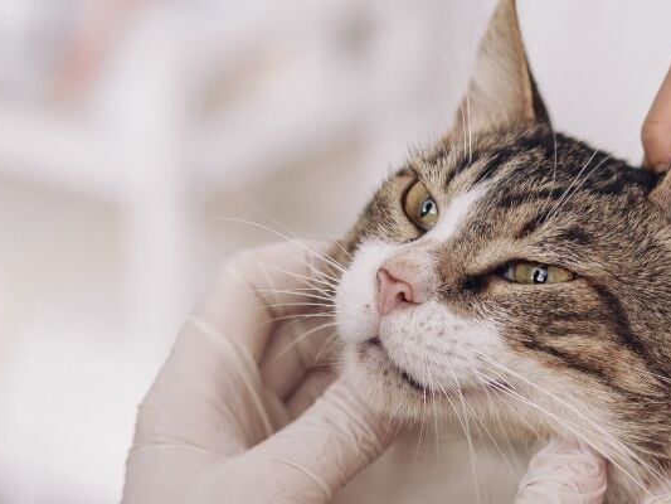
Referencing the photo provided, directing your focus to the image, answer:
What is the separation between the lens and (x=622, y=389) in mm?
550

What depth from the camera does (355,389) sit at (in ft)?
1.90

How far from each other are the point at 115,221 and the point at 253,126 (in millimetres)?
245

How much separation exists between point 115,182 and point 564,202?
0.91 m

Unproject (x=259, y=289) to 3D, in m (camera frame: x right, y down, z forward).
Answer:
(-0.03, 0.01, 0.64)

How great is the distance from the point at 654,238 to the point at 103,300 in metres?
1.14

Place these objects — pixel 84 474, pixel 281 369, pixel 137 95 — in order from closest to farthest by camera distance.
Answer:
pixel 281 369
pixel 137 95
pixel 84 474

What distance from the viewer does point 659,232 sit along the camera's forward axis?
1.82ft

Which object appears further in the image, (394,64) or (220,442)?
(394,64)

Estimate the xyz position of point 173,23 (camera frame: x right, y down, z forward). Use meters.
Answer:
(-0.12, -0.18, 1.36)

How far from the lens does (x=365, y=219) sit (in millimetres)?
624

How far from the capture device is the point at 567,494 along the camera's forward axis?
1.77 ft

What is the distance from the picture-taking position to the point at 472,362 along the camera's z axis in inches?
21.6

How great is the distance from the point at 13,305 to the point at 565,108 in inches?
40.1

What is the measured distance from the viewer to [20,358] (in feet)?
5.45

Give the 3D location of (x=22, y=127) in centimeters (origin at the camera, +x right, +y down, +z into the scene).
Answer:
(-26, -10, 148)

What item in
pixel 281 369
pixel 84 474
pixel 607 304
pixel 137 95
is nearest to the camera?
pixel 607 304

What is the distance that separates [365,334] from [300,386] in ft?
0.34

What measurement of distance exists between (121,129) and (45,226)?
11.8 inches

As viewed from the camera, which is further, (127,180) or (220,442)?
(127,180)

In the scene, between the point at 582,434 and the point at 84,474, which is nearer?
the point at 582,434

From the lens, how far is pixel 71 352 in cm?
161

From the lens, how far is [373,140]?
5.26 ft
